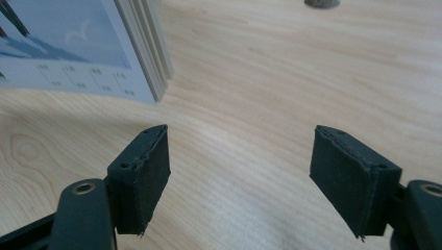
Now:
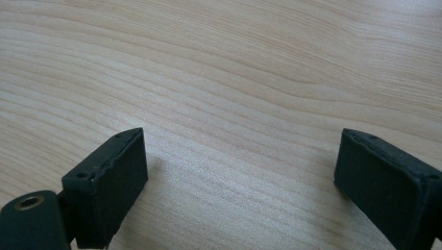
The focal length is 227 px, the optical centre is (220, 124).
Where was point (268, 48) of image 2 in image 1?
hidden
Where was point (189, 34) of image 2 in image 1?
[263, 118]
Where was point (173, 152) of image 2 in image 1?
[249, 209]
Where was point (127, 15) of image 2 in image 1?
[219, 98]
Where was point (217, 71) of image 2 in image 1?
[284, 150]
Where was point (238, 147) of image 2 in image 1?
[297, 213]
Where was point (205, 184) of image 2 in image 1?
[272, 238]
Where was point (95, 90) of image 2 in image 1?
[196, 153]
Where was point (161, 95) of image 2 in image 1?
[241, 163]
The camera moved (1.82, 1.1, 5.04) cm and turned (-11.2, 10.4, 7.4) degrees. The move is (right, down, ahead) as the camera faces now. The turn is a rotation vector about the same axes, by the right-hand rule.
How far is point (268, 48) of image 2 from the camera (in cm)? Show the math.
Same point in image 1: hidden, so can't triangulate
Depth ~ 13.7 cm
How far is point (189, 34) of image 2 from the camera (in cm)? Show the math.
Same point in image 1: (263, 118)
Lens distortion: small
Corrected for the turn = (263, 118) rotated by (11.2, -10.4, -7.4) degrees = (218, 70)
Shift in y = 70 - 34 = 36 px
Pixels from centre = 70 - 124 = -54 px
Depth = (focal length * move down - pixels from centre * move ahead) / shift = (227 * 1.1 - (-54) * 5.04) / 36 = (249.7 - (-272.16)) / 36 = 521.86 / 36 = 14.5 cm
